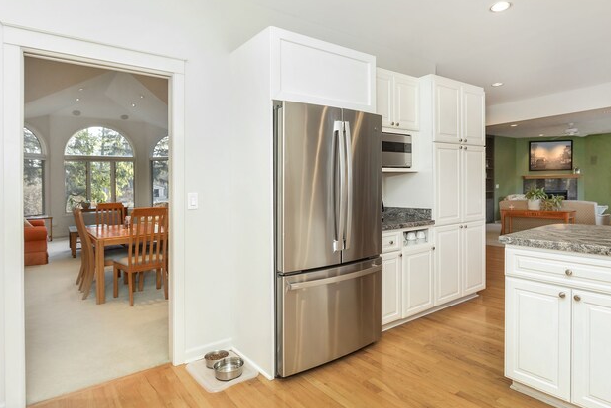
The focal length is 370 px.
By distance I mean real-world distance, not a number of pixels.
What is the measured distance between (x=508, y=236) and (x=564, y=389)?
0.86 m

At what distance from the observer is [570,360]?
1945mm

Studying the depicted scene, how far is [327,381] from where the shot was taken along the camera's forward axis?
240 centimetres

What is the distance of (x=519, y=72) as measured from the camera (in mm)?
4853

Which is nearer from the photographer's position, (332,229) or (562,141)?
(332,229)

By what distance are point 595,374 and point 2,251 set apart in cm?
321

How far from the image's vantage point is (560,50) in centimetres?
407

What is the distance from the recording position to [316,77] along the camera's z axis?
2.57 metres

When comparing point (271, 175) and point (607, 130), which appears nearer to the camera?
point (271, 175)

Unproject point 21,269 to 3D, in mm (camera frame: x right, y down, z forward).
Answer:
(-1619, 371, 2118)

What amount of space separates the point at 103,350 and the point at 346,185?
7.44ft

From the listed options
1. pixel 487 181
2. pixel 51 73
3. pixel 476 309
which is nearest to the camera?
pixel 476 309

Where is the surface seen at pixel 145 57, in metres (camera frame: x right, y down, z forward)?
(-1.06, -0.97, 2.47)

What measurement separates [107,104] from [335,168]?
28.3ft

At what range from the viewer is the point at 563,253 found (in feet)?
6.48

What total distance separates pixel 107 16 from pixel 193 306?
1.99m

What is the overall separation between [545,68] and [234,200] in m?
4.39

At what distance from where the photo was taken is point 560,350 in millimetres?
1981

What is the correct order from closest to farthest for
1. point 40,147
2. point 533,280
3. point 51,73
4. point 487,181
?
point 533,280 < point 51,73 < point 40,147 < point 487,181

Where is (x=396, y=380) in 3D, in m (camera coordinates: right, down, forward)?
(0.59, 1.14, 2.39)

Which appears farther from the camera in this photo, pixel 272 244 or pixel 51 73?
pixel 51 73

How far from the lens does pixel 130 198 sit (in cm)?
1063

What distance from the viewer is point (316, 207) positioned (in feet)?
8.15
